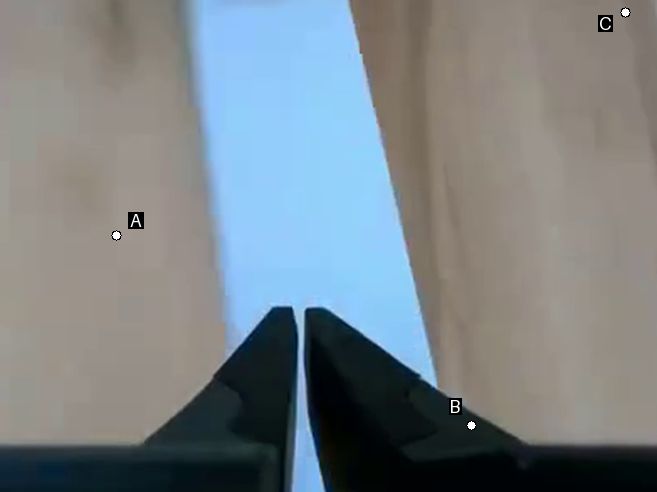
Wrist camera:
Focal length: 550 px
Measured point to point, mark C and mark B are 257 millimetres apart.
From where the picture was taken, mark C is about 260 millimetres away.
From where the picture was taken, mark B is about 66 millimetres away.
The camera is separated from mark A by 182 millimetres.
